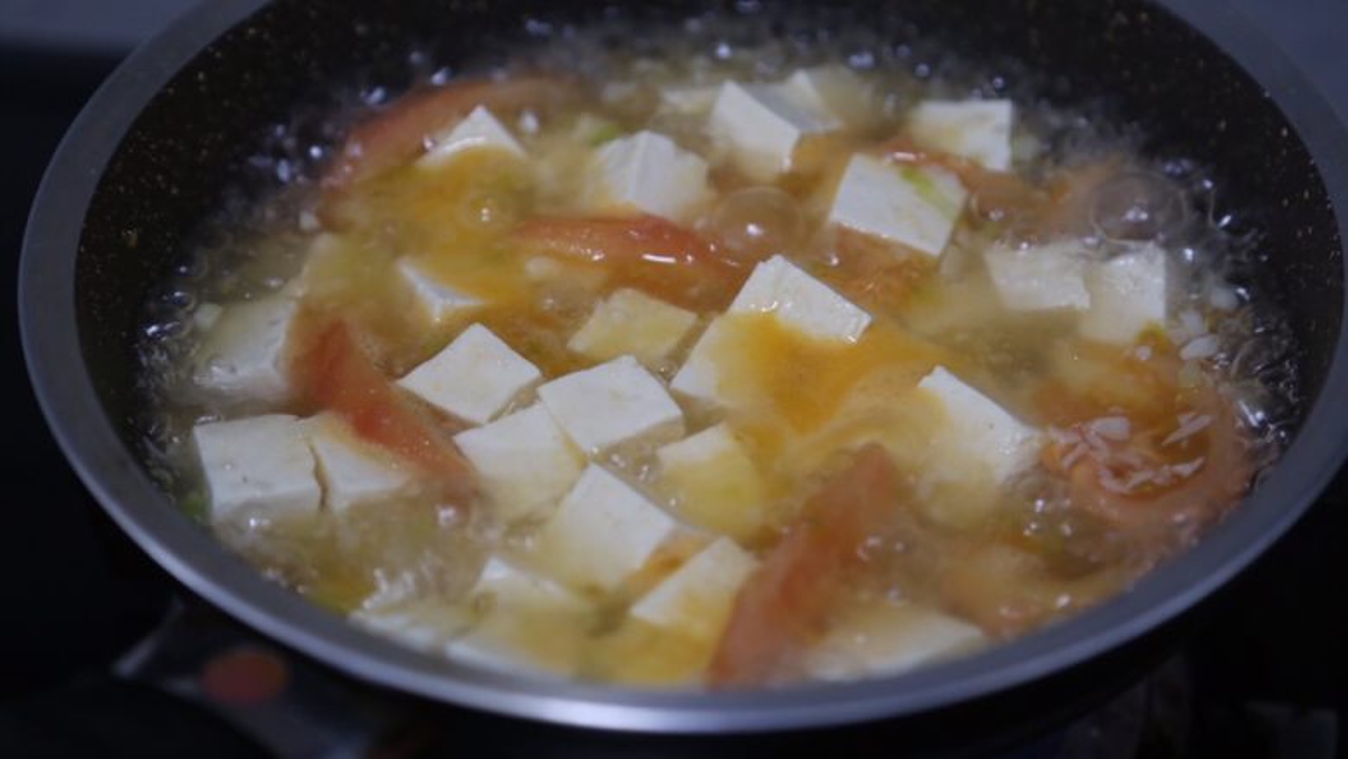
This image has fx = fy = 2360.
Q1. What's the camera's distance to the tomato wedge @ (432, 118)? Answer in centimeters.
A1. 48.3 centimeters

